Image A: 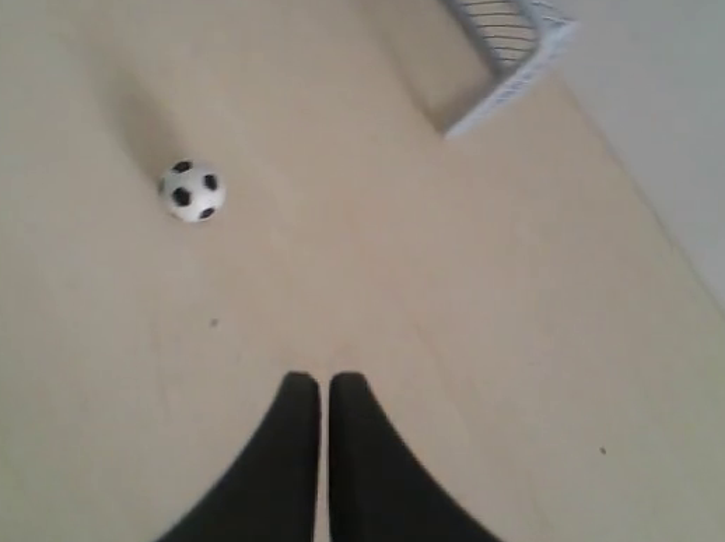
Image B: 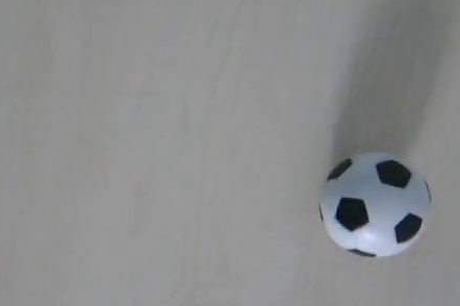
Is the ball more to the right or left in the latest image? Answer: right
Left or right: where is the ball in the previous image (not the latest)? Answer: left
